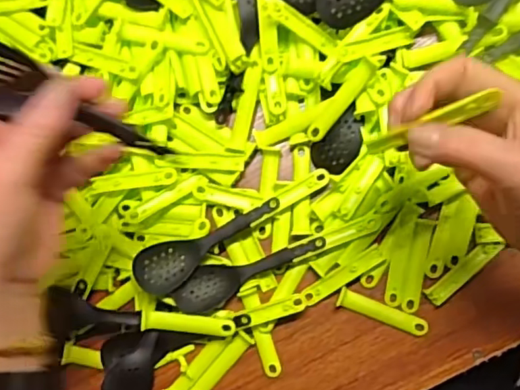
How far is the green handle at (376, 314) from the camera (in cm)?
42.7
